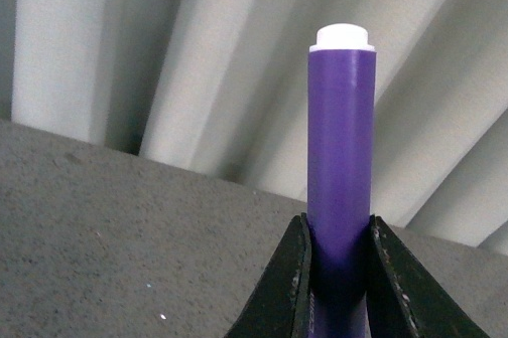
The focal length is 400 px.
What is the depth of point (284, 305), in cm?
6.8
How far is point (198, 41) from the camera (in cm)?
33.8
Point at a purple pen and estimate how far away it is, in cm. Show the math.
Position in the image: (343, 56)
Opposite edges: (307, 203), (369, 204)
Apparent size = √((369 - 307)² + (204 - 203)²) = 62 px
True size ≈ 1.4 cm
Depth = focal length × true size / apparent size = 400 × 1.4 / 62 = 9.0 cm
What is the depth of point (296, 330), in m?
0.06
